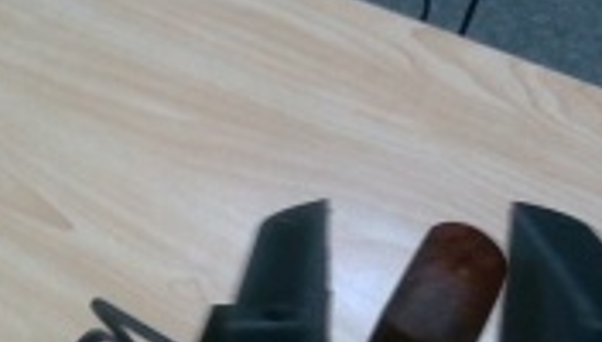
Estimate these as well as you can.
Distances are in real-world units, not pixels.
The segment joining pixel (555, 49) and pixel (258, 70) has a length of 35.1 in.
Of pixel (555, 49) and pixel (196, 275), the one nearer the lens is pixel (196, 275).
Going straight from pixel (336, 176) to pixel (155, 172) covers 3.6 in.
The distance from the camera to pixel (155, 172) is 14.9 in.
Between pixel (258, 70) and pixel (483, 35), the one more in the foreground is pixel (258, 70).
